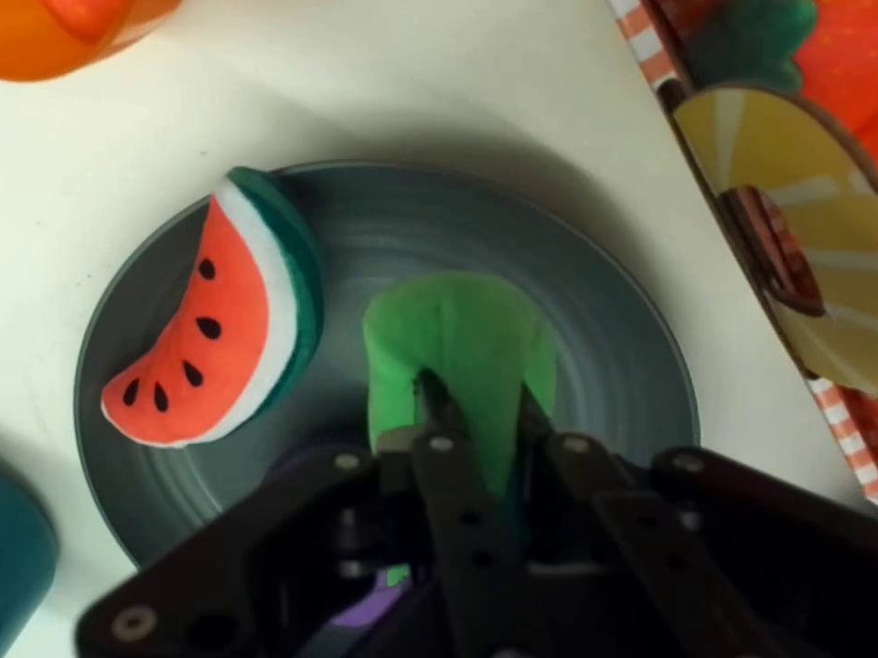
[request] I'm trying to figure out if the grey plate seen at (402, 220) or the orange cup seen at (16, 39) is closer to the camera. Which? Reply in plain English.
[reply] For the grey plate seen at (402, 220) versus the orange cup seen at (16, 39), closer to the camera is the orange cup.
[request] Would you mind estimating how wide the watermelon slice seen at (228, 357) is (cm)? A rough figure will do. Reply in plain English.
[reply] A gripper closing on the watermelon slice seen at (228, 357) needs an opening of about 5 centimetres.
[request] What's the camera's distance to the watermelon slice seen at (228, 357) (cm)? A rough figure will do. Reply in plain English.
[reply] The range from the camera to the watermelon slice seen at (228, 357) is 23 centimetres.
